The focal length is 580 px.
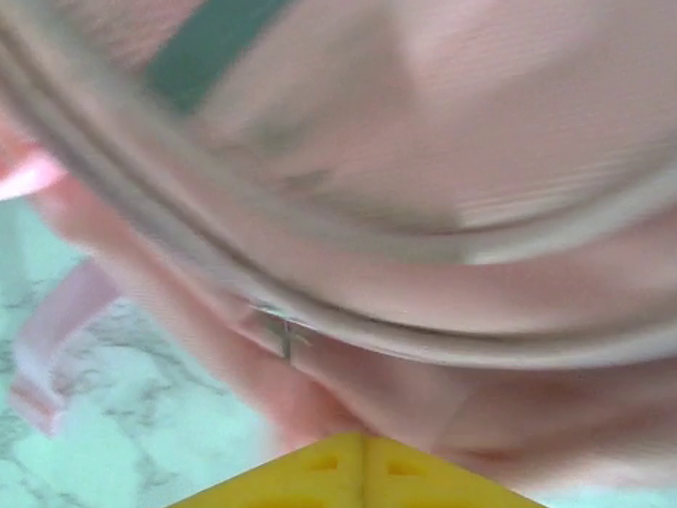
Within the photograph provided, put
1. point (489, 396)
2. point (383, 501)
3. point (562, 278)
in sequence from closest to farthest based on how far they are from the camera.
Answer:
point (383, 501) < point (562, 278) < point (489, 396)

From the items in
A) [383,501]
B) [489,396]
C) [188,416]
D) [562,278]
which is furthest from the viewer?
[188,416]

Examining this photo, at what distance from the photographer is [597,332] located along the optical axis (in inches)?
5.46

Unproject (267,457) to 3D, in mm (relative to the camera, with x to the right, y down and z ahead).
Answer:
(-24, 69, 197)

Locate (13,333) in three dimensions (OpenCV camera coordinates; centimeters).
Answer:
(-12.8, 3.1, 23.1)

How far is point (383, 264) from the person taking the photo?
0.141 meters

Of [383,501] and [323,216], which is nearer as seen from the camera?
[383,501]

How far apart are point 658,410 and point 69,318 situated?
201 mm

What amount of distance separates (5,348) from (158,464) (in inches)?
3.16

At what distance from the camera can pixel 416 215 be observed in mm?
138

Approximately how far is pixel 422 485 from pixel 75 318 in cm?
18.3

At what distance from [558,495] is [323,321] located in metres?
0.081

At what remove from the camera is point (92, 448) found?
221mm

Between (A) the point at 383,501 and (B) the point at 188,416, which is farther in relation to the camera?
(B) the point at 188,416

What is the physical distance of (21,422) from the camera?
0.232 m

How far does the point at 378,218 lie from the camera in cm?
14.0

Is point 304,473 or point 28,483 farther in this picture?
point 28,483

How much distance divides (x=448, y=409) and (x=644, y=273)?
6.4cm

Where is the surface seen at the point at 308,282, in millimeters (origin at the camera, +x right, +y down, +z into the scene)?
(-7, 7, 144)

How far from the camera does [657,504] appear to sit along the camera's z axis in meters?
0.157

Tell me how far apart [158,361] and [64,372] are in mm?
43

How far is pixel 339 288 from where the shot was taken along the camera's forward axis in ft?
0.471

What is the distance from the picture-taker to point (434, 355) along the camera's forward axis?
145 mm
